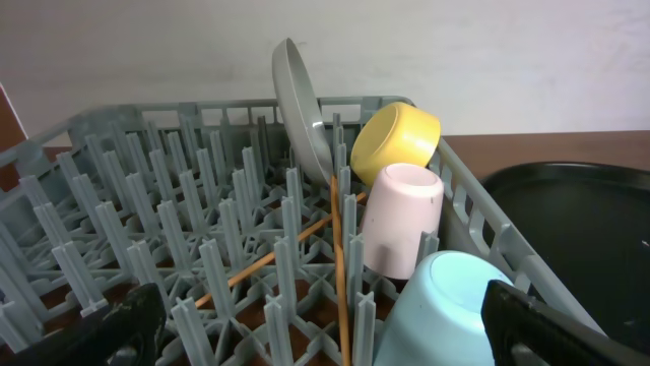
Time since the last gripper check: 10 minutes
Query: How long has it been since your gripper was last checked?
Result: It has been 10 minutes since the last gripper check.
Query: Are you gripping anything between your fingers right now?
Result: No, my fingers are spread wide apart with nothing held between them.
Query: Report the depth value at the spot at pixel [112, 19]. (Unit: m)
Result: ~0.523m
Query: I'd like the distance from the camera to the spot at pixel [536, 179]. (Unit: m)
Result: ~0.461m
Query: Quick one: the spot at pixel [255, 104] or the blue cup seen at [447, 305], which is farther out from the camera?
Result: the spot at pixel [255, 104]
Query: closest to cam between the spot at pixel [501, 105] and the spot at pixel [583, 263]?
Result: the spot at pixel [583, 263]
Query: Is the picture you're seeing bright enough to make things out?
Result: Yes, the light is fairly soft, but the objects are clear enough to make out.
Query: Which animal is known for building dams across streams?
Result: Beavers are known for building dams across streams.
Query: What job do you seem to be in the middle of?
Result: Loading or unloading a dish rack.
